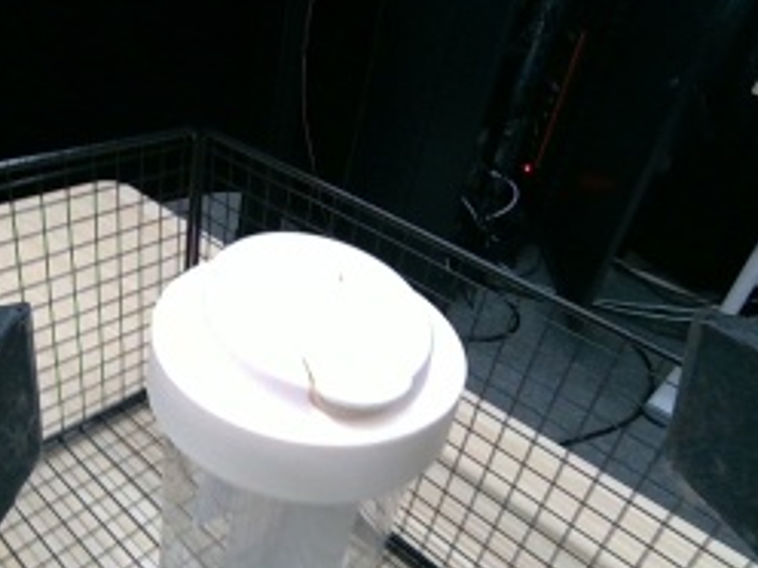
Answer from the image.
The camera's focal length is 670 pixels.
- Is the basket at (554, 545) closer to the camera or farther from it than the white lid?
= farther
- To land on the basket at (554, 545), should the white lid move up or down on screen?
= down
- Given the white lid, is the basket at (554, 545) left or right of it in the image?
= right
- Is the white lid more than 4 centimeters wide?
= Yes
